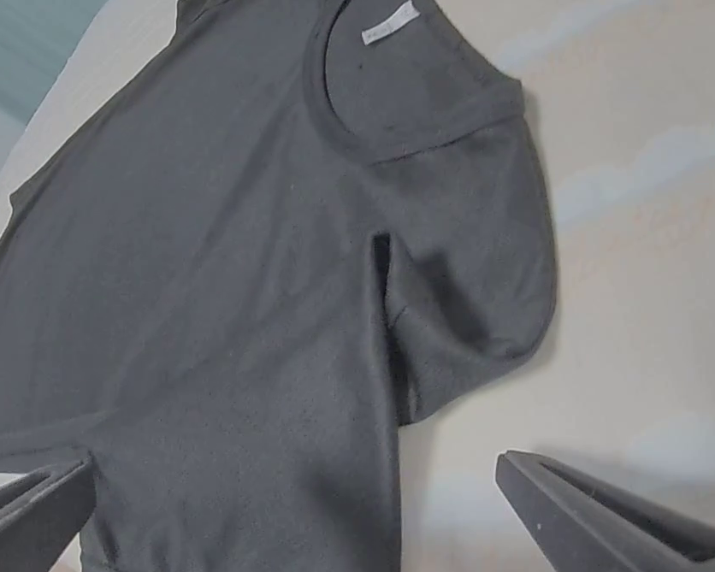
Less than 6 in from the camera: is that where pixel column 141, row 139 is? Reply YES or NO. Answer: NO
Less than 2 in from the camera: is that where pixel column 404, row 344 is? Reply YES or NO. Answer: NO
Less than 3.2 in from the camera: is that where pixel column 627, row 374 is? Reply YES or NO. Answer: NO
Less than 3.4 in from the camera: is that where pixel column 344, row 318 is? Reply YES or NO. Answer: NO
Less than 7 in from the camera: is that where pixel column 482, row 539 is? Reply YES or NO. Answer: YES
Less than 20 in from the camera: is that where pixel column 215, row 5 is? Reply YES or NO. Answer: YES
